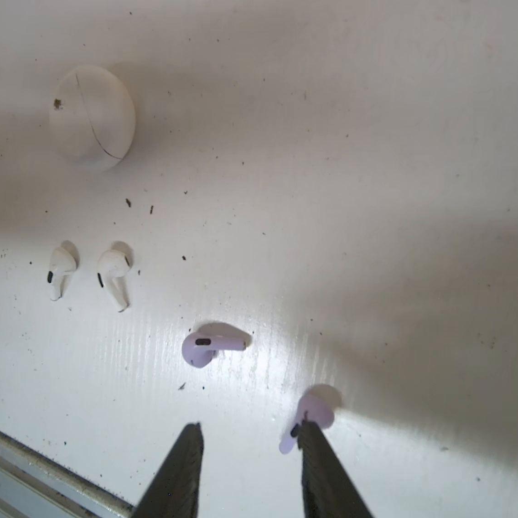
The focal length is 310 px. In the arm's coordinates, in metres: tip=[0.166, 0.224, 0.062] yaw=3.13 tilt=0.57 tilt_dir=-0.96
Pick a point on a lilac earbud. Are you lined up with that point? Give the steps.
Lilac earbud: at (201, 344)
Going straight down, the gripper lands at: (287, 376)
Gap right in the image ≈ -0.039 m
Gap up in the image ≈ 0.015 m
Image right, in the arm's axes = (cos(yaw), sin(yaw)) = (cos(3.13), sin(3.13)) = (-1.000, 0.012)
Image up, in the arm's axes = (-sin(yaw), cos(yaw)) = (-0.012, -1.000)
Move = gap right · image right + gap up · image up = -0.039 · (-1.000, 0.012) + 0.015 · (-0.012, -1.000) = (0.039, -0.015) m
Target = tip + move = (0.166, 0.224) + (0.039, -0.015) = (0.205, 0.209) m
Length of the move = √(0.039² + (-0.015)²) = 0.042 m
Lined up (within 0.02 m)? 0.042 ≥ 0.02, so no
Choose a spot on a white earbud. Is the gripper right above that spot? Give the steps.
White earbud: at (113, 265)
Going straight down, the gripper lands at: (287, 376)
Gap right in the image ≈ -0.093 m
Gap up in the image ≈ 0.050 m
Image right, in the arm's axes = (cos(yaw), sin(yaw)) = (cos(3.13), sin(3.13)) = (-1.000, 0.012)
Image up, in the arm's axes = (-sin(yaw), cos(yaw)) = (-0.012, -1.000)
Move = gap right · image right + gap up · image up = -0.093 · (-1.000, 0.012) + 0.050 · (-0.012, -1.000) = (0.092, -0.051) m
Target = tip + move = (0.166, 0.224) + (0.092, -0.051) = (0.258, 0.173) m
Length of the move = √(0.092² + (-0.051)²) = 0.105 m
Lined up (within 0.02 m)? 0.105 ≥ 0.02, so no
